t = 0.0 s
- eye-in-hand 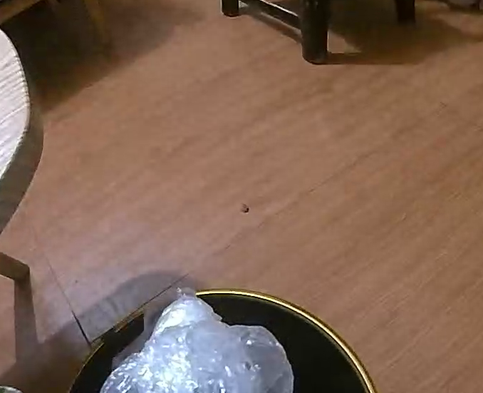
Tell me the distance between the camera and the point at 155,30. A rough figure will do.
about 123 centimeters
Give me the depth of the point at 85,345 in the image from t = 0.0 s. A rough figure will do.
about 61 centimeters
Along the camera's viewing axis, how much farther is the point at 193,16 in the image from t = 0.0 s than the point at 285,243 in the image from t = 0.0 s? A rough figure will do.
about 59 centimeters
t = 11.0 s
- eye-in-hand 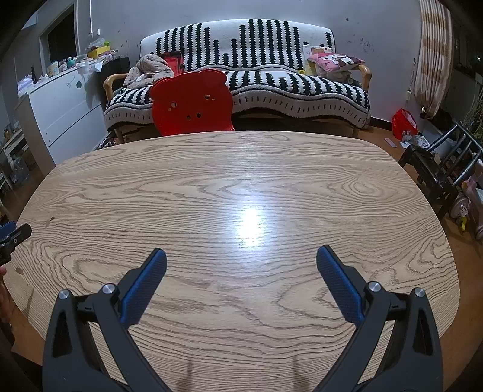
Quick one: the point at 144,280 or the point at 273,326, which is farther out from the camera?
the point at 273,326
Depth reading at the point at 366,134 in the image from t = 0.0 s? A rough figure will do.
about 79 centimeters
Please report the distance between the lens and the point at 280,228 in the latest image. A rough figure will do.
about 25 centimeters
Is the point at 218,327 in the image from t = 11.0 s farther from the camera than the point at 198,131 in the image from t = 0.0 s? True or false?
false
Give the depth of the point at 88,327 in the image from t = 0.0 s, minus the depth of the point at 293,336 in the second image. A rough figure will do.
48 centimeters
